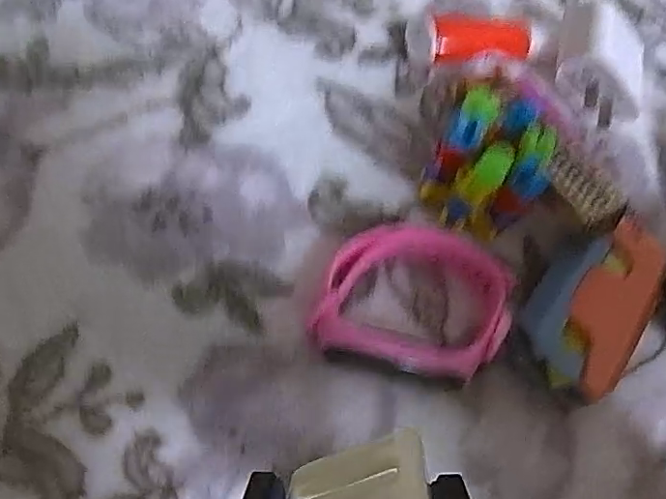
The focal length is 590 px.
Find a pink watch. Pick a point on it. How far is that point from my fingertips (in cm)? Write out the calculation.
Where the fingertips would meet: at (347, 486), depth ≈ 13.1 cm
Pink watch: at (335, 335), depth ≈ 16.8 cm
Ahead = object depth - fingertip depth = 16.8 - 13.1 = 3.7 cm
Right of the fingertips ≈ -0.3 cm
Down from the fingertips ≈ -3.4 cm
Distance = √(ahead² + right² + down²) = √(3.7² + (-0.3)² + (-3.4)²) = 5.0 cm
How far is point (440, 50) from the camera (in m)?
0.206
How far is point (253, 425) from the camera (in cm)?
17.4
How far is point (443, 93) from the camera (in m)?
0.223
